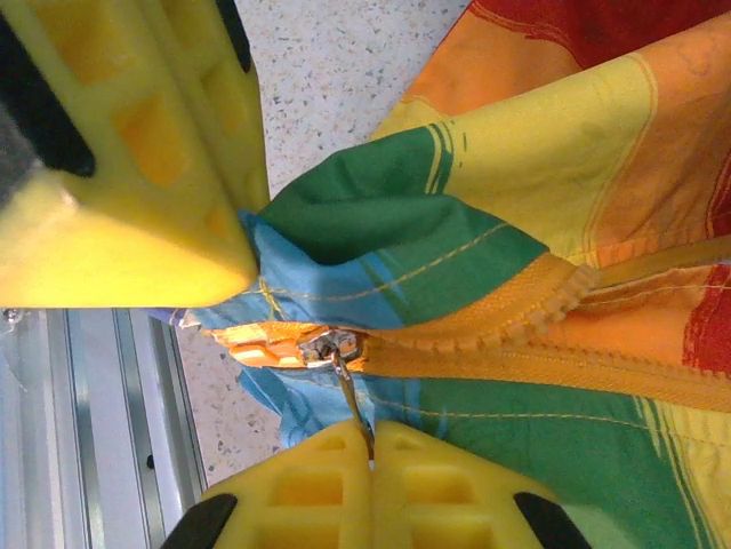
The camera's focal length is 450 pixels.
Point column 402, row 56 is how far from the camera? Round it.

From where the picture was taken, point column 402, row 56 is about 23 cm away.

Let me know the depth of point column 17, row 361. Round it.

Relative to the camera, point column 17, row 361 sits at a depth of 23 cm.

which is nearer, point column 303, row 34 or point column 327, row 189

Of point column 303, row 34 and point column 327, row 189, the camera is closer to point column 327, row 189.

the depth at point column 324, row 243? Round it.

In this image, the depth of point column 324, row 243 is roughly 8 cm.

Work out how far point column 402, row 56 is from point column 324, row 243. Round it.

Straight-line distance, point column 402, row 56 to point column 324, row 243: 19 cm.

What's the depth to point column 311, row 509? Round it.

Point column 311, row 509 lies at roughly 6 cm from the camera.

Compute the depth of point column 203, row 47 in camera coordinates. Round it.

In this image, the depth of point column 203, row 47 is roughly 7 cm.

